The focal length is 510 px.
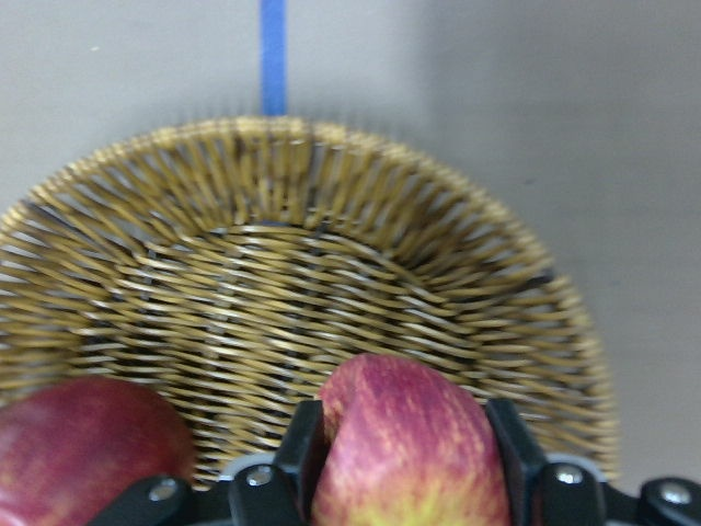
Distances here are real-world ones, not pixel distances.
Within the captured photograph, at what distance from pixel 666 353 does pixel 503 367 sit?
0.239 ft

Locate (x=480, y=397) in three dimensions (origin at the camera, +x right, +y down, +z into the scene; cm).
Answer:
(5.1, 5.5, 20.7)

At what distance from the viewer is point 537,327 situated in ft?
0.592

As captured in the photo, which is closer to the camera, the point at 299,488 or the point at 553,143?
the point at 299,488

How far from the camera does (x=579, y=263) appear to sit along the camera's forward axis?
0.676 feet

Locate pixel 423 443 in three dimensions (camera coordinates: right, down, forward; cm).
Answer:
(1.6, 4.3, 12.0)

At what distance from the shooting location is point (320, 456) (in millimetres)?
130

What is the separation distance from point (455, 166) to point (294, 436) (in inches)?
4.85

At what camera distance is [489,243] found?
6.74 inches

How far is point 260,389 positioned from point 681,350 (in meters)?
0.176

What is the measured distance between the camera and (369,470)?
117 mm

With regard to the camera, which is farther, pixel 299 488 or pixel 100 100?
pixel 100 100

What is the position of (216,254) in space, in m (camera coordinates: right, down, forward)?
(-0.055, -0.003, 0.201)

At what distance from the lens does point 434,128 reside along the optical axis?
20.1cm

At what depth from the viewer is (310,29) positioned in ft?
0.646

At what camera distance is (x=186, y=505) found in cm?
10.1

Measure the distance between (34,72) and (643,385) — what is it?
0.279m

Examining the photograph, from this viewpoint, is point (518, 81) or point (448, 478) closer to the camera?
point (448, 478)

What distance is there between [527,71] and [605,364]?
12.4 cm

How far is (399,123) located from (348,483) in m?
0.136

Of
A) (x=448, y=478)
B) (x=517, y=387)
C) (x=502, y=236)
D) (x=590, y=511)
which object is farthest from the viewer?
(x=517, y=387)

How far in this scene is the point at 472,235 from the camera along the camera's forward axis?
17.3cm

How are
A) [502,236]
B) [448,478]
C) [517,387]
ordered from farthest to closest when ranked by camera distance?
[517,387] > [502,236] > [448,478]
